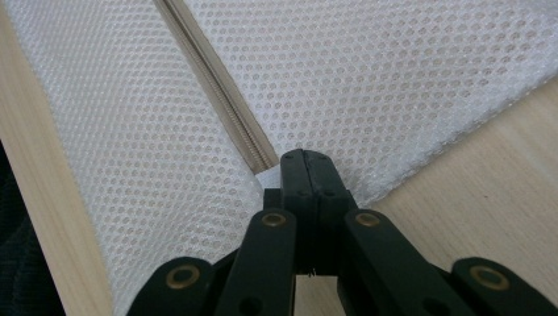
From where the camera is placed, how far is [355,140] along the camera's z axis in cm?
11.1

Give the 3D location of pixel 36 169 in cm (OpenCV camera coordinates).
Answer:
(-12.2, 0.6, 14.2)

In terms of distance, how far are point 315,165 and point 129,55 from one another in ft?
0.37

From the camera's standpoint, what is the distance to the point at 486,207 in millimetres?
100

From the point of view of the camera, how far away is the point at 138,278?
0.398 ft

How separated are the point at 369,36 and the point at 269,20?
0.04 m

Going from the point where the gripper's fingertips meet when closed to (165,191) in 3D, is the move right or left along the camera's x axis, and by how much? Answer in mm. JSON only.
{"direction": "left", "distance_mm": 58}

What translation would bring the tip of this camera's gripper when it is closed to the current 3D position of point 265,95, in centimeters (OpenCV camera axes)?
(-1.4, -3.3, 0.9)

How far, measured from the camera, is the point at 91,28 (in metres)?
0.15

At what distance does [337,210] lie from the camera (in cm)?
7.1

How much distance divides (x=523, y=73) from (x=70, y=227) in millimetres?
199

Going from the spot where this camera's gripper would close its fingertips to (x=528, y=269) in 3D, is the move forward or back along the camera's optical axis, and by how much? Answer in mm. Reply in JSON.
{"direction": "back", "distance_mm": 18}

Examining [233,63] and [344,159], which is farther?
[233,63]

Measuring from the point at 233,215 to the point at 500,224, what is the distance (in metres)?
0.10

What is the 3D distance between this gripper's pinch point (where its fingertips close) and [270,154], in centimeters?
1.5

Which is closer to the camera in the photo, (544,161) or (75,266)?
(544,161)

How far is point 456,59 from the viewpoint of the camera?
0.348 feet

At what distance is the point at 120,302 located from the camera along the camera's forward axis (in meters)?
0.12

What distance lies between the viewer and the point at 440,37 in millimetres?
109

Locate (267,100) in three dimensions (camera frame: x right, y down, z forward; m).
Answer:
(-0.005, -0.024, 0.121)

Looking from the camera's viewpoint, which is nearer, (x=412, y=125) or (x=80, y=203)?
(x=412, y=125)

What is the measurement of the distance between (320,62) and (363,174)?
0.170 feet

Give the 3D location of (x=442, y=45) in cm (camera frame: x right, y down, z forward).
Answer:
(6.2, -4.3, 10.8)

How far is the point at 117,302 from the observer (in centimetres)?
12.1
